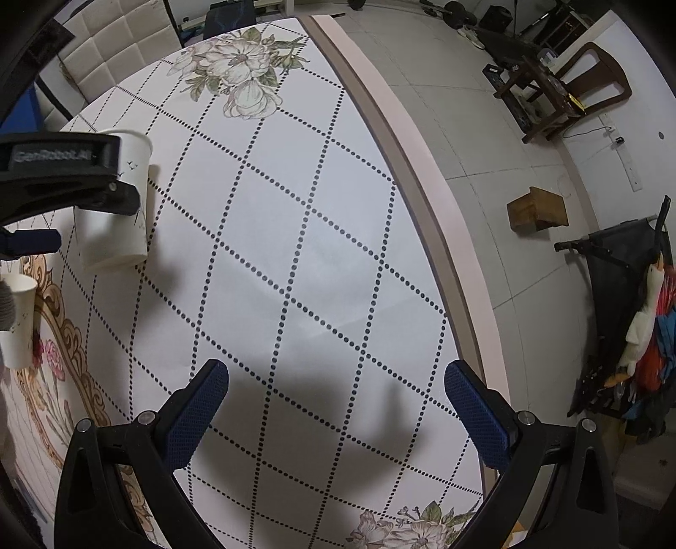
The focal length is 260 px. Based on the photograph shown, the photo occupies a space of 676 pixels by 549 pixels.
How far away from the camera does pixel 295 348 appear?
169mm

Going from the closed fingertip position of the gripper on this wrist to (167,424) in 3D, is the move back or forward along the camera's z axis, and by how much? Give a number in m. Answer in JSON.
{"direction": "back", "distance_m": 0.069}

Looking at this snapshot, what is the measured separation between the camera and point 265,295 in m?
0.17

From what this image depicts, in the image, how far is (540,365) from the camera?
1020 mm

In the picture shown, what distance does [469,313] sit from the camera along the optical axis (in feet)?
0.61

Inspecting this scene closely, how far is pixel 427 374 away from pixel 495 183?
49.85 inches

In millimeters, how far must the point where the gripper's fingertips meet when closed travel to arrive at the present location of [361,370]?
52

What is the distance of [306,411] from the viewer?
167mm

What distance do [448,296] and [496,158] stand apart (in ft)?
4.41

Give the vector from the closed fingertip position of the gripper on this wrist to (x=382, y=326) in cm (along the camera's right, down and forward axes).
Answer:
(3.1, -0.9, 4.8)

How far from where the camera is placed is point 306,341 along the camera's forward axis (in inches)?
6.70

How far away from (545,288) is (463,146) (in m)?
0.85

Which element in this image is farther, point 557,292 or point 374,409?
point 557,292

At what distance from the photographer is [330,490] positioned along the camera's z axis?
0.16 m

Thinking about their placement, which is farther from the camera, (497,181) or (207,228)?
(497,181)

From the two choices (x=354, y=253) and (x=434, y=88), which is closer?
(x=354, y=253)

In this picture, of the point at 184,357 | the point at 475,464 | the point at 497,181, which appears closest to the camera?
the point at 184,357

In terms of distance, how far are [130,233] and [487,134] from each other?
1.57 meters

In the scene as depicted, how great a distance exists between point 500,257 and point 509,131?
873mm

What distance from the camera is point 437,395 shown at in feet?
0.59

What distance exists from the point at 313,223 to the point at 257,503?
0.23 m

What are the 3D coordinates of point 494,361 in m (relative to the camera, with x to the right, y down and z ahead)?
(0.135, 0.064, 0.186)

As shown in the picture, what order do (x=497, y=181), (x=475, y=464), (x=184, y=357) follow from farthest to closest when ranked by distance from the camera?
1. (x=497, y=181)
2. (x=475, y=464)
3. (x=184, y=357)

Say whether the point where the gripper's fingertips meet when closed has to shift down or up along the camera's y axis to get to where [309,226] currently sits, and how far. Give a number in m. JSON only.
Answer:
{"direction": "up", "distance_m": 0.077}

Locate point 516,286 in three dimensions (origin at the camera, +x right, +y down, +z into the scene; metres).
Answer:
(0.852, -0.002, 1.015)

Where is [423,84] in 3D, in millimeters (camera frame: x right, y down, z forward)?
(479, -1105, 1044)

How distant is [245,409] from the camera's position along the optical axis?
6.35 inches
